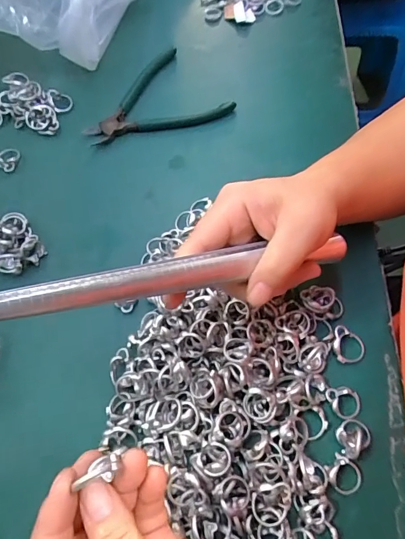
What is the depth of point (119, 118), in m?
0.440
